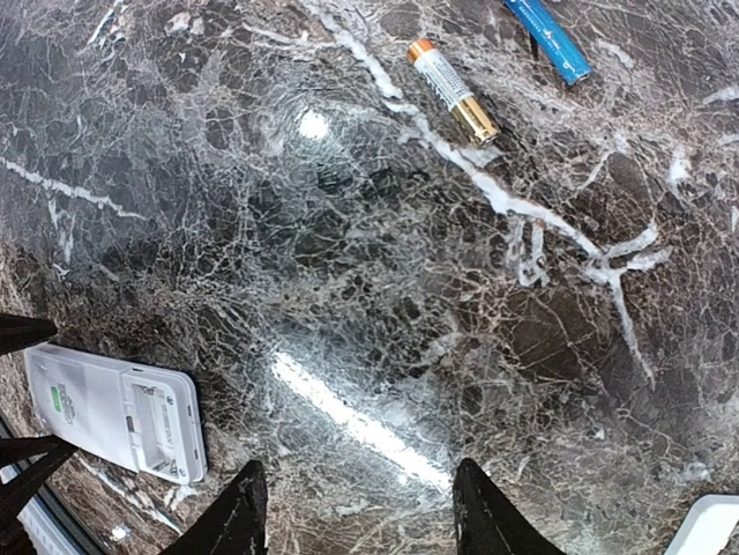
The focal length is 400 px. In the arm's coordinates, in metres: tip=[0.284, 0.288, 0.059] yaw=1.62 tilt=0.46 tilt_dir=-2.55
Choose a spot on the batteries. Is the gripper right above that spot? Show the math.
Batteries: at (453, 88)
Going straight down, the gripper lands at: (392, 413)
Offset right in the picture: about 0.023 m
Offset up in the picture: about 0.111 m
Picture right, in the arm's axes = (cos(yaw), sin(yaw)) = (cos(1.62), sin(1.62)) = (-0.049, 0.999)
Picture up, in the arm's axes = (-sin(yaw), cos(yaw)) = (-0.999, -0.049)
Move = offset right * picture right + offset up * picture up = 0.023 * (-0.049, 0.999) + 0.111 * (-0.999, -0.049) = (-0.112, 0.018) m
Goal = tip + move = (0.284, 0.288) + (-0.112, 0.018) = (0.172, 0.306) m
Distance to move = sqrt((-0.112)^2 + 0.018^2) = 0.113 m
Lined up (within 0.02 m)? 0.113 >= 0.02, so no
